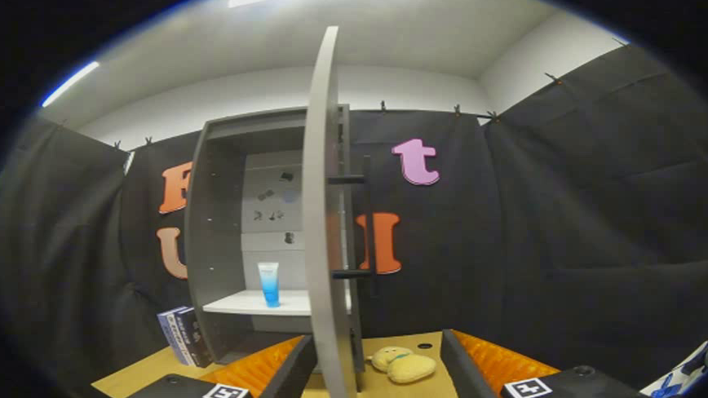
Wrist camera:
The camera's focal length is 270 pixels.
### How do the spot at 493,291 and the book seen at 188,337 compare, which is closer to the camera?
Comparing the spot at 493,291 with the book seen at 188,337, the nearer to the camera is the book seen at 188,337.

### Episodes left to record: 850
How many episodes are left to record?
There are 850 episodes left to record.

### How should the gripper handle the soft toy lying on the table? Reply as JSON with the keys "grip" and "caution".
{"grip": "close gently around the body", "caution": "avoid squeezing hard or snagging the fabric"}

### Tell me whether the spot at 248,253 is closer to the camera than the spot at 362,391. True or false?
false

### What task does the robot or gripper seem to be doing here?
It seems to be opening or closing a cabinet door, or working with what is inside the cabinet.

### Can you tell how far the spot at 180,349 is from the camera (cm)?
The photo places the spot at 180,349 at a depth of 57 cm.

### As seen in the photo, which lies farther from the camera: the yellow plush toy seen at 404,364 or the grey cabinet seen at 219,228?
Comparing the yellow plush toy seen at 404,364 with the grey cabinet seen at 219,228, the object at greater depth is the grey cabinet.

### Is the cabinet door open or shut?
Open

